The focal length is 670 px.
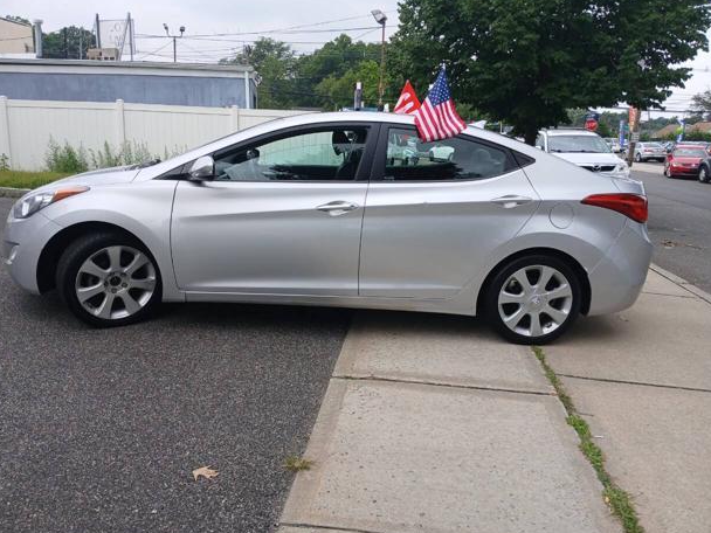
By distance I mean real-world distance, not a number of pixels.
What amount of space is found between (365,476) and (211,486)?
70 cm

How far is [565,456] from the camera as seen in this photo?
3.37 metres

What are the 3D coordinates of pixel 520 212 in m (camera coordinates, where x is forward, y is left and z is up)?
(4.79, -1.18, 0.39)

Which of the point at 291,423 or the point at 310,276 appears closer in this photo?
the point at 291,423

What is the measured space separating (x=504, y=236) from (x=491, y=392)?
120 cm

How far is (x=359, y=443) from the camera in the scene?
11.1ft

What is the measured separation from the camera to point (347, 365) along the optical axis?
4.40 m

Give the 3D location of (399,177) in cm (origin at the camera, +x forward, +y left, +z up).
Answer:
(484, -32, 65)

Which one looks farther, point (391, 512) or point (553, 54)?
point (553, 54)

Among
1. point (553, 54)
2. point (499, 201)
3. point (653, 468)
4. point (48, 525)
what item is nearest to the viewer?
point (48, 525)

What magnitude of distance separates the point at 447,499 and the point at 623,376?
2.16 metres

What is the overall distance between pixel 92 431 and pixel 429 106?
3.14m

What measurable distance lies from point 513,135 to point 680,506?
1357 centimetres

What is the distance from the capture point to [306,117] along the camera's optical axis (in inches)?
197

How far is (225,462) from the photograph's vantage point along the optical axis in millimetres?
3144

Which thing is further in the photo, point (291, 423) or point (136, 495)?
point (291, 423)

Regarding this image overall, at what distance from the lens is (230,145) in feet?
15.9

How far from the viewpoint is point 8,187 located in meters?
13.1

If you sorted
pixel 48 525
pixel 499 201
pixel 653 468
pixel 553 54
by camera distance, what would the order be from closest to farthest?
pixel 48 525 < pixel 653 468 < pixel 499 201 < pixel 553 54

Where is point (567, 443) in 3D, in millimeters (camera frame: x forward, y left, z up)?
(3517, -1109, -926)

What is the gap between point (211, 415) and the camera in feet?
11.8

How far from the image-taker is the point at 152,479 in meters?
2.97

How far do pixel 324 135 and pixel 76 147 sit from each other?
42.8ft
